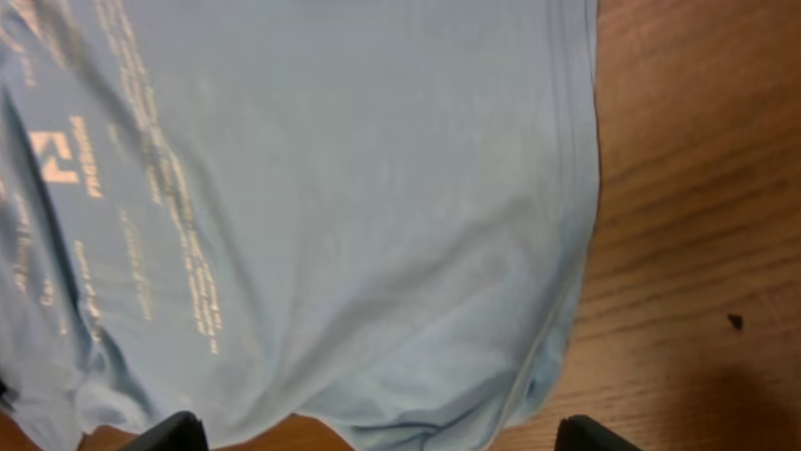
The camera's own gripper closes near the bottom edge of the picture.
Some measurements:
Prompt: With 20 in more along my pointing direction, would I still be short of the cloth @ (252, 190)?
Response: no

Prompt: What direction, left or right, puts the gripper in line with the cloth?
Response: left

